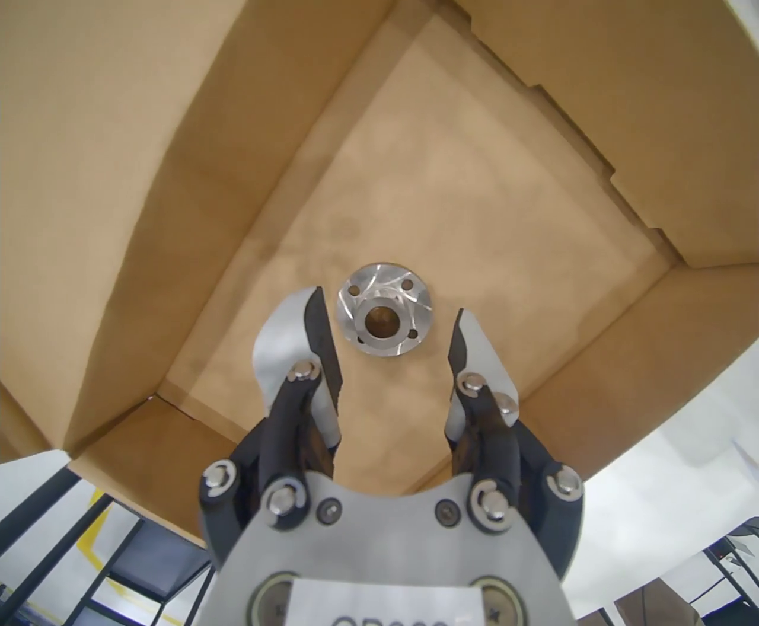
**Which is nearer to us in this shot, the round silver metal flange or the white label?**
the white label

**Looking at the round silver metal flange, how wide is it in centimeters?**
about 5.3 cm

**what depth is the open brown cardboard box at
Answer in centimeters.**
about 14.3 cm

